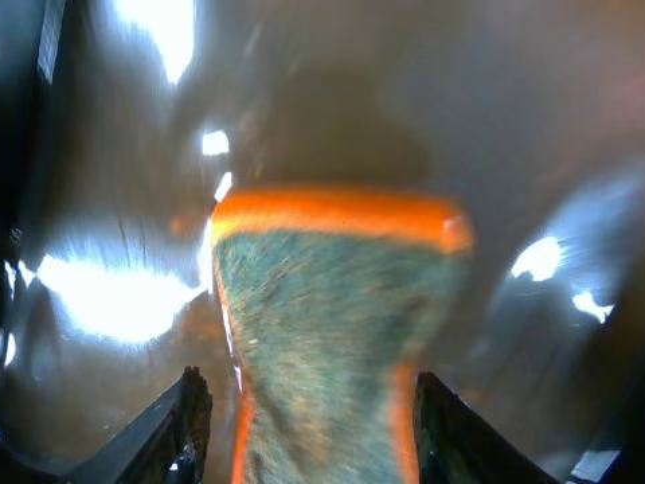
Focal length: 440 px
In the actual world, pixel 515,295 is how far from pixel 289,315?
6.6 centimetres
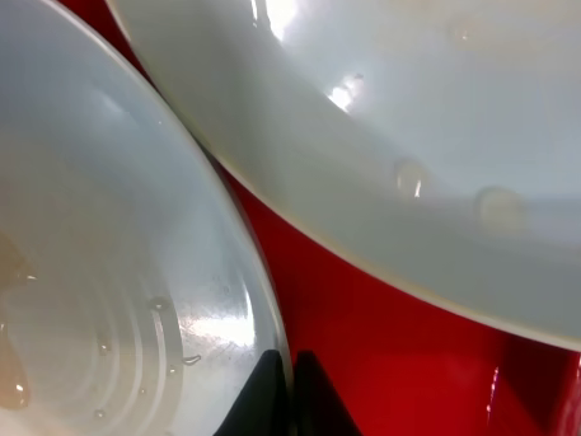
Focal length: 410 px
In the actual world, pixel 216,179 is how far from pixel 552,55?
7.2 centimetres
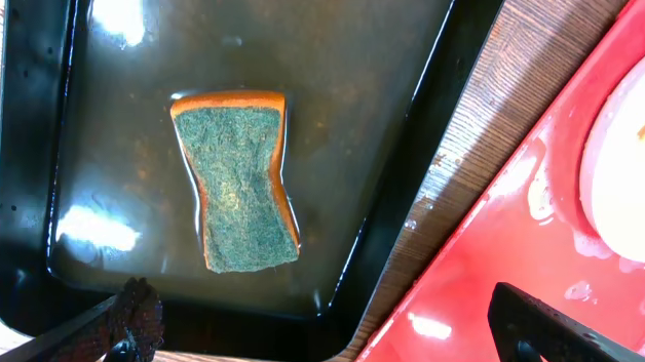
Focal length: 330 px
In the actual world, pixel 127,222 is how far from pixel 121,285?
4.4 centimetres
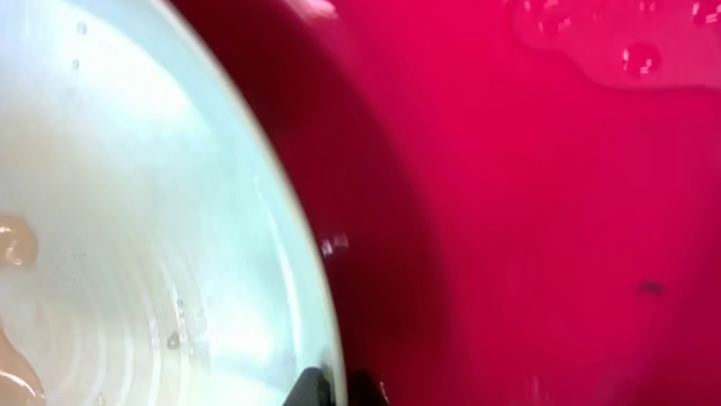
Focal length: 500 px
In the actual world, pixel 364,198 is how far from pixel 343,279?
1.7 centimetres
